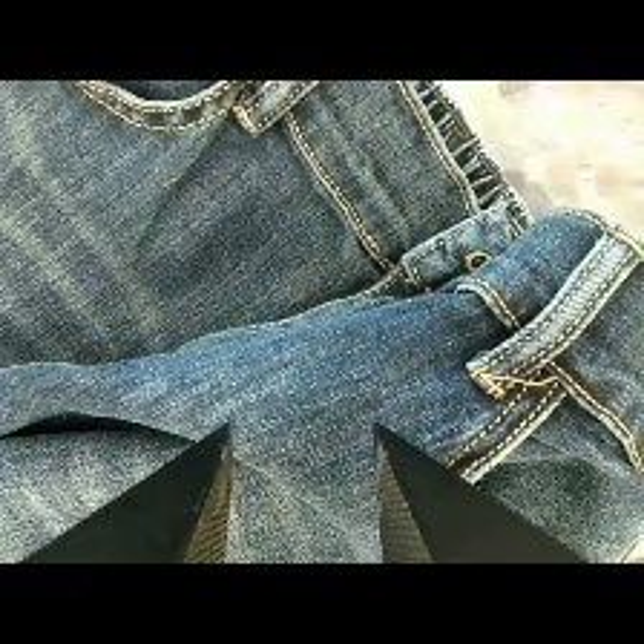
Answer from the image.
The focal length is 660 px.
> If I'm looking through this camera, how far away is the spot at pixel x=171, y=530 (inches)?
4.5 in.
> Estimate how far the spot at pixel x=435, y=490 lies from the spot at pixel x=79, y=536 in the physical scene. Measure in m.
0.064 m
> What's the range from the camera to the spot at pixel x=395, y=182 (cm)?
I'd say 25.2 cm.
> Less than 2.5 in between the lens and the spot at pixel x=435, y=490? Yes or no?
no
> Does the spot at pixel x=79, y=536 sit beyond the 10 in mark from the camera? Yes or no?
no
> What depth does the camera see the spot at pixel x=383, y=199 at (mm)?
253 mm or so.
